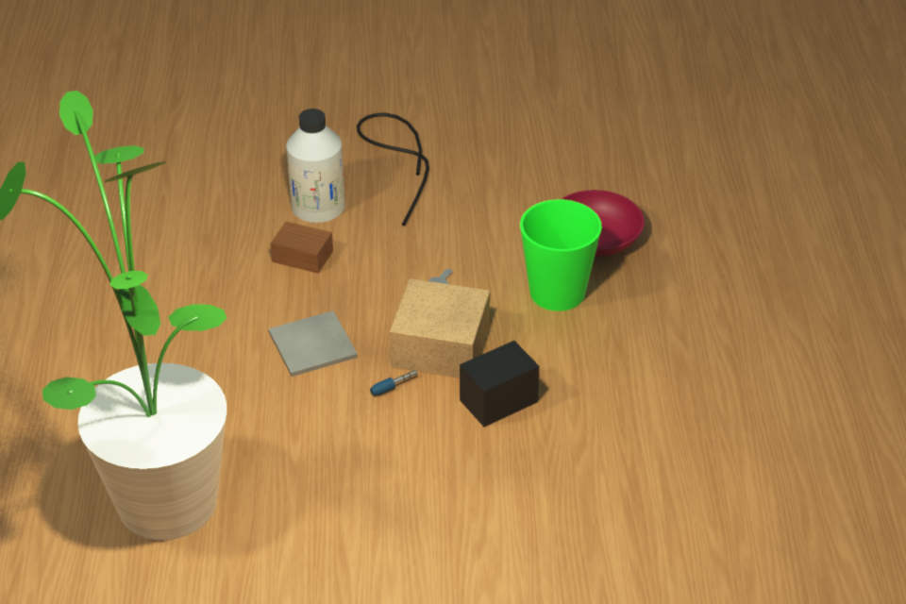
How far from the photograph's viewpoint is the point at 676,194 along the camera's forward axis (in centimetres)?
203.9

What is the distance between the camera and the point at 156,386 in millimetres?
1575

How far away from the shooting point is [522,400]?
5.785 feet

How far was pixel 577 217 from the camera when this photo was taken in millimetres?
1879

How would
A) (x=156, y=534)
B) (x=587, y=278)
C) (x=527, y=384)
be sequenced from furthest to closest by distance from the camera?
(x=587, y=278) > (x=527, y=384) > (x=156, y=534)

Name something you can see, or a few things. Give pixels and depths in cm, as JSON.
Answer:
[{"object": "bottle", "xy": [315, 169], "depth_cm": 195.1}, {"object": "block", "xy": [498, 383], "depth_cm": 172.7}]

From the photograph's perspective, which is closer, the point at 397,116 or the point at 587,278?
the point at 587,278

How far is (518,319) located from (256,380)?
295mm

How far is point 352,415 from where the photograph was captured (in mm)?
1767

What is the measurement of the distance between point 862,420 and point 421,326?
1.526ft

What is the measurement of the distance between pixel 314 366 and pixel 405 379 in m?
0.099

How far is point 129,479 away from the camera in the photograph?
156.3 centimetres

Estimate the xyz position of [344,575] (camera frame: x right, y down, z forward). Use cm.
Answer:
(-10.2, 25.7, 161.0)

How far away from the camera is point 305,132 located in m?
1.941

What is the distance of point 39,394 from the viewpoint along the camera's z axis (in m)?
1.791

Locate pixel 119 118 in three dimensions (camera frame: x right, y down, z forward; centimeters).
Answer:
(-42.1, -23.2, 215.9)

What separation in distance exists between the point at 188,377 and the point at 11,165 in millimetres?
588

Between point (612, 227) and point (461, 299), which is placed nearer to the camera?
point (461, 299)
